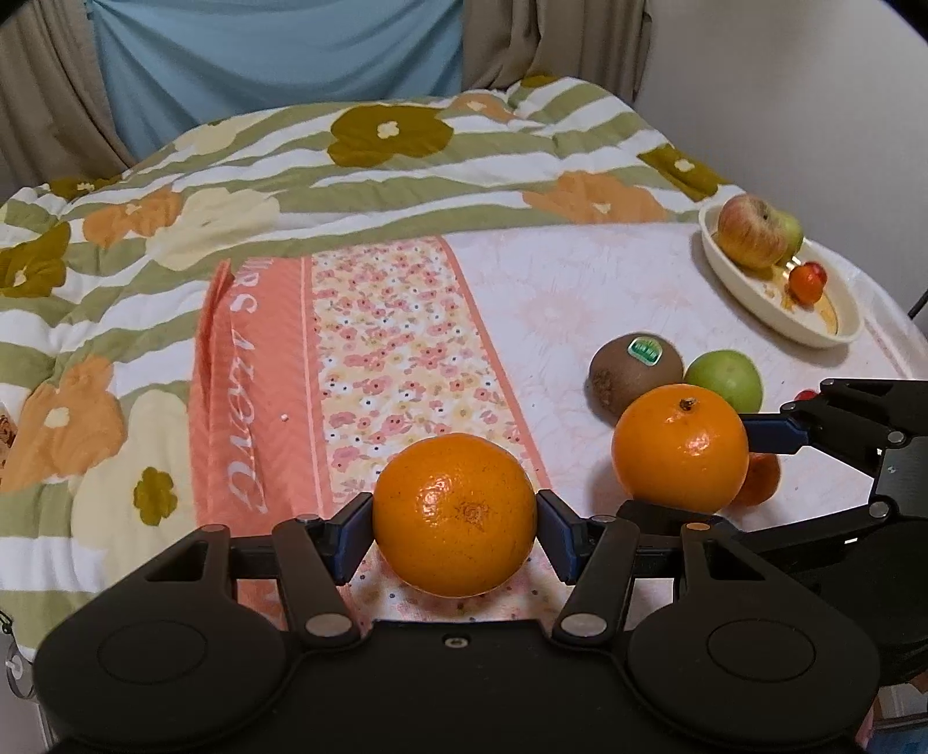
**Question:** Planning a pinch grasp on the large orange near <456, 514>: how wide is it?
**Answer:** 5.3 cm

**Question:** Could you work out the distance between the cherry tomato near <807, 286> and the large orange near <456, 514>?
**Answer:** 39.1 cm

